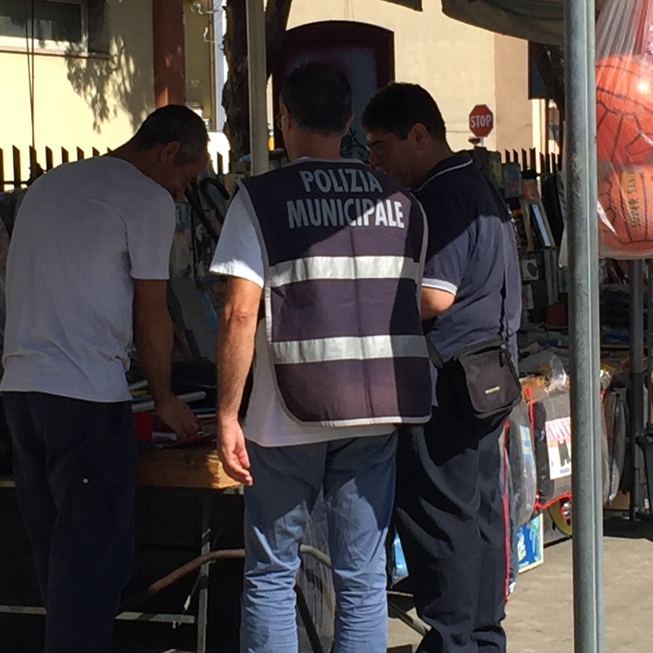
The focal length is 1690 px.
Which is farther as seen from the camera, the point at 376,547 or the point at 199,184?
the point at 199,184

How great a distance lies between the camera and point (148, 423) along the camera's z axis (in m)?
5.77

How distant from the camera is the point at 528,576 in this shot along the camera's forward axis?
7.20 meters

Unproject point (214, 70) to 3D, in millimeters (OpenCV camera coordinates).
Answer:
(-1206, -2762, 18135)

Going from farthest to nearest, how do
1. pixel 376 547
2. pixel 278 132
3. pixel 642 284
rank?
1. pixel 278 132
2. pixel 642 284
3. pixel 376 547

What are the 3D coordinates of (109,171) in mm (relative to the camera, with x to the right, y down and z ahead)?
(-654, -469, 5089)

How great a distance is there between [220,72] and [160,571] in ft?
44.5

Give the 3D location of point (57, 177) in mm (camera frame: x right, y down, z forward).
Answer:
(-813, -451, 5099)

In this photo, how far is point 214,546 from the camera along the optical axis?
6.33 m

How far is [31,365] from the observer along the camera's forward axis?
16.6ft

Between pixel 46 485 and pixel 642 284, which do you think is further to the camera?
pixel 642 284

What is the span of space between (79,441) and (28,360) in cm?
29

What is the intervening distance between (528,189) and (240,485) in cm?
474

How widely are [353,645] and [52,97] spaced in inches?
361

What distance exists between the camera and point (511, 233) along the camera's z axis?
585cm

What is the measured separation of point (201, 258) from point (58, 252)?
1663mm

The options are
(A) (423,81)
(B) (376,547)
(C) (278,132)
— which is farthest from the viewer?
(A) (423,81)

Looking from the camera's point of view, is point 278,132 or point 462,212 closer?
point 462,212

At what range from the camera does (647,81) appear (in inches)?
192

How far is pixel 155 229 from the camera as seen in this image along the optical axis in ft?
16.8

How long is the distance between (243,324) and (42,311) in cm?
81

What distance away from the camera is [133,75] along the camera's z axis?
14.1 m

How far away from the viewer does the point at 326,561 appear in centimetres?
542
